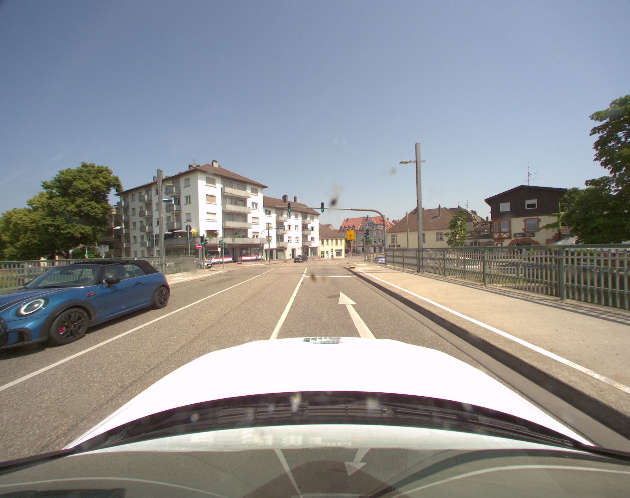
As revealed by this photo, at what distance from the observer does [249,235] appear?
147 ft

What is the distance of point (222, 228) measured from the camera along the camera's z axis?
40.1 metres

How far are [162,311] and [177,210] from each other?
3854 centimetres

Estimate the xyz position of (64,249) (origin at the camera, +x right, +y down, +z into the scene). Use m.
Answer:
(-42.15, 0.30, 38.95)

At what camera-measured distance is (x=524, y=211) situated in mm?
35714

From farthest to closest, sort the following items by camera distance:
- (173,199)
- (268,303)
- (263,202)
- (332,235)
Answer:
(332,235), (263,202), (173,199), (268,303)

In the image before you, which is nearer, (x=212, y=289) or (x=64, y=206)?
(x=212, y=289)

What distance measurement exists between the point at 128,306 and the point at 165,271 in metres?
1.81

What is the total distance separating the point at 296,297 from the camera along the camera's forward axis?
780 centimetres

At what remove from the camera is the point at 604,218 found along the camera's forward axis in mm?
16161

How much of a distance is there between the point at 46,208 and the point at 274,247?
41066 millimetres

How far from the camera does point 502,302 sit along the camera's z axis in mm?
5573

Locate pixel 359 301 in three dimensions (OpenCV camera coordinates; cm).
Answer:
(118, 157, 702)

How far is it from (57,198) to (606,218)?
63349mm

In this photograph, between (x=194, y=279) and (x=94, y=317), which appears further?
(x=194, y=279)

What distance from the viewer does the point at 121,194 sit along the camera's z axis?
49994 mm

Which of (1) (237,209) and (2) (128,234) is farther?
(2) (128,234)

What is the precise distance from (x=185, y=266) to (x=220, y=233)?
22432 millimetres

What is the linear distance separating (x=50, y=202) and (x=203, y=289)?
1785 inches

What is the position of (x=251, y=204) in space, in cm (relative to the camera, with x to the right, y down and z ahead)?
(-1302, -813, 4549)

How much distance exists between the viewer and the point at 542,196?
34.4m

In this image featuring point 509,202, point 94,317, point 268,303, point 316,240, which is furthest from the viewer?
point 316,240

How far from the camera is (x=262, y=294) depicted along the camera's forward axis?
8.30 m
